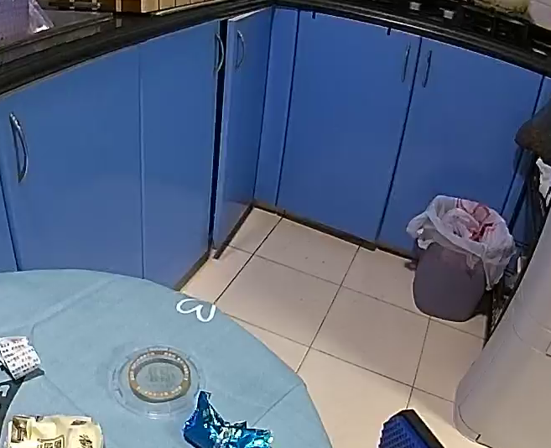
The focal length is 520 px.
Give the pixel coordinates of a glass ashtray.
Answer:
[159,379]

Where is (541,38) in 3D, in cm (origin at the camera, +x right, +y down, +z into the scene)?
(95.3, -65.2, 155.6)

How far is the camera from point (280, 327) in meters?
1.391

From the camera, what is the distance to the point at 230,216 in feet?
5.417

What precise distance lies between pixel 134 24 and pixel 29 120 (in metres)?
0.310

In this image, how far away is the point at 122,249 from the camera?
3.514 feet

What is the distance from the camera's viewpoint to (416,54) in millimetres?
1404

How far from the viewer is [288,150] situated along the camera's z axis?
171.8 cm

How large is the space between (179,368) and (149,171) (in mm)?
704

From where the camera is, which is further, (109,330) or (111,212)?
(111,212)

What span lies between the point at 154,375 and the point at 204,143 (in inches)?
37.07

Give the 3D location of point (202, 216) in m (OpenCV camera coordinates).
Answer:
(-0.206, -0.023, 1.455)

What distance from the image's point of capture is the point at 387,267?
170.2 cm

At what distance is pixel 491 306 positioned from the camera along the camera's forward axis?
4.865 ft

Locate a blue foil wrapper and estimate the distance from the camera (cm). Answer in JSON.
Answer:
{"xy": [231, 442], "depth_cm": 37.7}

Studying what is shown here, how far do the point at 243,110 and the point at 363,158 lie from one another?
0.413 metres

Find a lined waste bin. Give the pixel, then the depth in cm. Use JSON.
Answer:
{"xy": [460, 253], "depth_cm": 138.8}

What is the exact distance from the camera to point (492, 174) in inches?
58.58

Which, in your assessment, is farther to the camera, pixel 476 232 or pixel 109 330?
pixel 476 232

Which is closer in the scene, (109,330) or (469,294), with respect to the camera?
(109,330)
